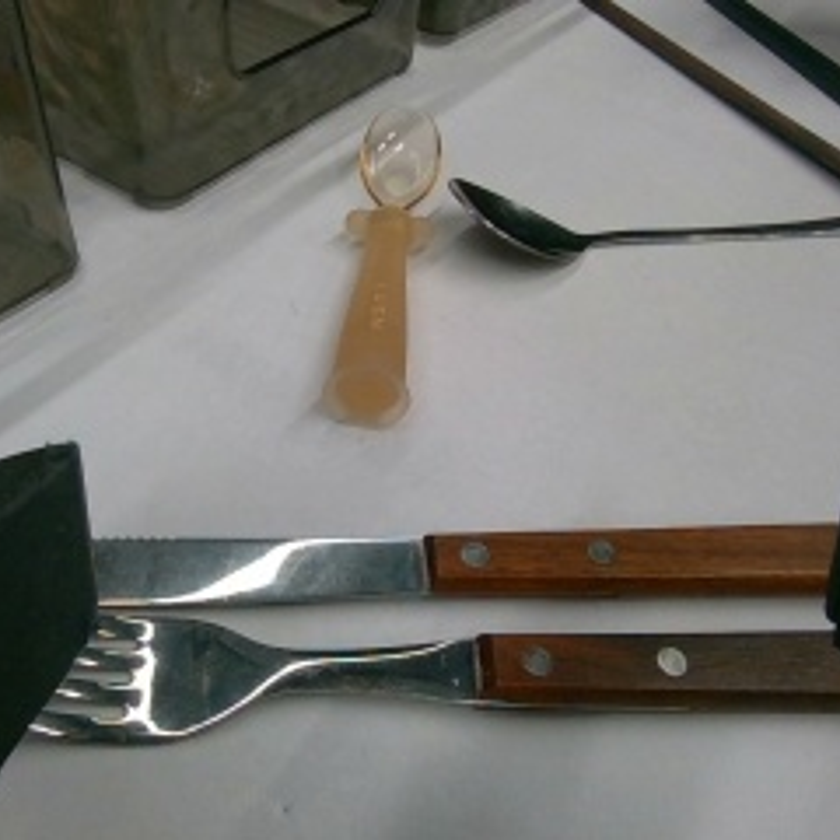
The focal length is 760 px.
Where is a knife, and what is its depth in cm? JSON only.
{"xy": [733, 558], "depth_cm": 16.4}
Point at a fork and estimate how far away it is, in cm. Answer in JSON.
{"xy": [166, 673], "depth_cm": 14.3}
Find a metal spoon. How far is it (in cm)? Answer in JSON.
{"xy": [509, 218], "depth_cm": 23.7}
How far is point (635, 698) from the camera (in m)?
0.144
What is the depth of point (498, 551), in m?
0.161
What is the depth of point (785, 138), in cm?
31.4
